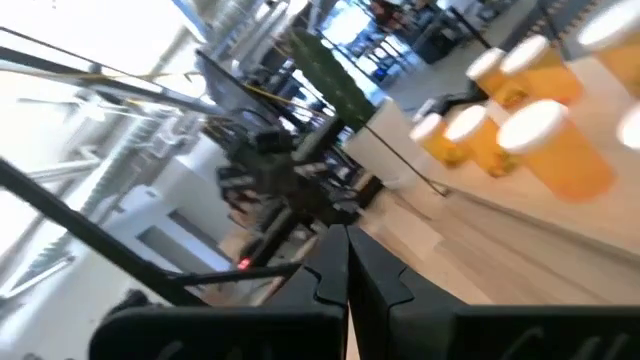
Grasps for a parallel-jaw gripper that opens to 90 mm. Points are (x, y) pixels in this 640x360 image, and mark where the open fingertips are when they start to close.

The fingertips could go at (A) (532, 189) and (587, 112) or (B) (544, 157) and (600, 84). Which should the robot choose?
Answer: A

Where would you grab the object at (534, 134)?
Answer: [[511, 177], [599, 118]]

